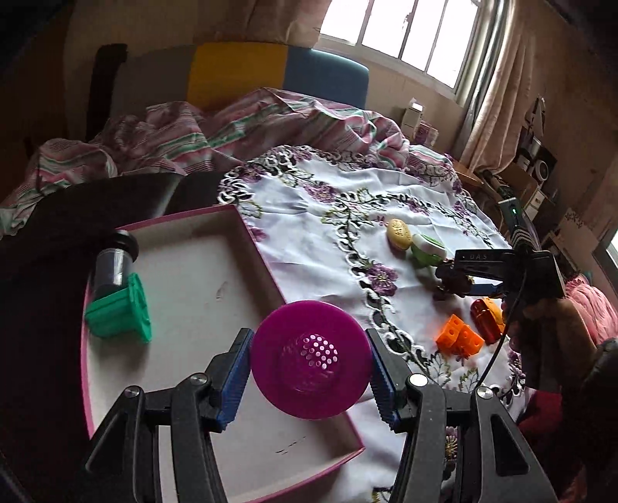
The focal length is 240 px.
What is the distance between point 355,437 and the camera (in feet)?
0.44

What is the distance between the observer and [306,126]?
56.8 centimetres

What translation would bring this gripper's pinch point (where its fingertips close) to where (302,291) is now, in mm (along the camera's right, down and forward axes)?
(-5, -12, 128)

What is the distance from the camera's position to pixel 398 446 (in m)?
0.15

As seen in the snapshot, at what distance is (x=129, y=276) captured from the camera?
0.18 metres

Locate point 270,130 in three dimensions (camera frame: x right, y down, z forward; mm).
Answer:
(-100, -388, 575)

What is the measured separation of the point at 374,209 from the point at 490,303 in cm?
27.2

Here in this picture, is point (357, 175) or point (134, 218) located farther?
point (357, 175)

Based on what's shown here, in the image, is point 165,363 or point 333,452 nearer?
point 333,452

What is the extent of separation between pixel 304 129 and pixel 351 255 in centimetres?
44.2

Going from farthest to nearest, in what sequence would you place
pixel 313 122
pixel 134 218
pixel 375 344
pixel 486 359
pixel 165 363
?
1. pixel 313 122
2. pixel 134 218
3. pixel 486 359
4. pixel 165 363
5. pixel 375 344

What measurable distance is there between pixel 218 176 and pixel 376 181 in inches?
13.73

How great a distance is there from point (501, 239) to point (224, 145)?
0.85 m

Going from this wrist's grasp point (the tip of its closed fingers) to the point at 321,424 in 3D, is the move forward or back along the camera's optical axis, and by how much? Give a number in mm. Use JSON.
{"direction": "forward", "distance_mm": 30}

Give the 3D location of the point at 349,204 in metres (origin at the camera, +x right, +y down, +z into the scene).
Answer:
(0.079, -0.123, 0.425)

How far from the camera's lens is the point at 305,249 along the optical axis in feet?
1.02

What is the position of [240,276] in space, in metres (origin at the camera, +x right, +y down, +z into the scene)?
(-0.071, 0.007, 0.249)

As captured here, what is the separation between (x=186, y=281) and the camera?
0.23 metres

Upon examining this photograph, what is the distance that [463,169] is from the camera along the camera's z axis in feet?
3.41

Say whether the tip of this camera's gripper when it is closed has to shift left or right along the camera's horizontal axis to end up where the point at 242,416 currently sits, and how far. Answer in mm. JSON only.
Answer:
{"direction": "left", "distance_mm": 50}

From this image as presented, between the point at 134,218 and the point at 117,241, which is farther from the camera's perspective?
the point at 134,218

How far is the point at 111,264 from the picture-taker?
0.17 metres

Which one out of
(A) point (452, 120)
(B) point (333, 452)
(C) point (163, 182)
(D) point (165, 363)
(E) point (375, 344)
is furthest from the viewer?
(A) point (452, 120)

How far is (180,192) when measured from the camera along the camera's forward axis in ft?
1.18

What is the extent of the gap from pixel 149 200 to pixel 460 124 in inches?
74.98

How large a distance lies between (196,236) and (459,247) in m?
0.48

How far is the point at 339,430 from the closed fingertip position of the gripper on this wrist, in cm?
9.4
